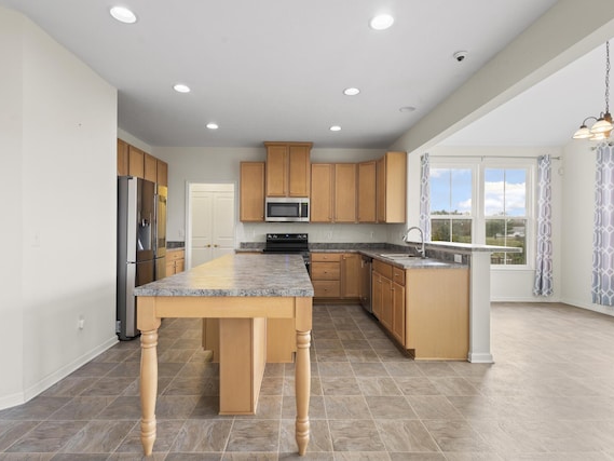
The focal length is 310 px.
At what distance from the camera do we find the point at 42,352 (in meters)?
2.27

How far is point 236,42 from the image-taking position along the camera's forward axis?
2371 mm

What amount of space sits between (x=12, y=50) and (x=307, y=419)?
3.01m

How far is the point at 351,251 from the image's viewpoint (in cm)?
519

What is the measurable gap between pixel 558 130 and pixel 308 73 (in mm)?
4307

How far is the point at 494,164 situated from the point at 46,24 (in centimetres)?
591

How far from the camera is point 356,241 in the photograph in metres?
5.72

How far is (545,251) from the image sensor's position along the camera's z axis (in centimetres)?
516

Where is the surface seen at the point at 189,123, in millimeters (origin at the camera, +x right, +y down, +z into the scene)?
(-1611, -1460, 4227)

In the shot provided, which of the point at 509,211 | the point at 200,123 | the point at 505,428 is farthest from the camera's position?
the point at 509,211

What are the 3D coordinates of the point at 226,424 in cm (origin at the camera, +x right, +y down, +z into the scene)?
(-49, 118, 189)

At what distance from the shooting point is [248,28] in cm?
220

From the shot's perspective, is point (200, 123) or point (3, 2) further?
point (200, 123)

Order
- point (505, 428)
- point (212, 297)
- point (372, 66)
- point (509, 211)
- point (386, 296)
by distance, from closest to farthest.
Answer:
point (212, 297), point (505, 428), point (372, 66), point (386, 296), point (509, 211)

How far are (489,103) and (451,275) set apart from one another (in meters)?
1.56

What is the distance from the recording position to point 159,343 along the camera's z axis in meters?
3.22

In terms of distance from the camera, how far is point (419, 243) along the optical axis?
4.18 m

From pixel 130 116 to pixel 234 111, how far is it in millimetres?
1405

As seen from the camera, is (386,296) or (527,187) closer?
(386,296)

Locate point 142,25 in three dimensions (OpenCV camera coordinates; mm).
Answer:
(-1150, -1435, 2157)

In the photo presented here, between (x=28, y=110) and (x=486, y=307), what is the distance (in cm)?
402

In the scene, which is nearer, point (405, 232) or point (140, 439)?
point (140, 439)

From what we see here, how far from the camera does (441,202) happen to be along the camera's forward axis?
5.33 m
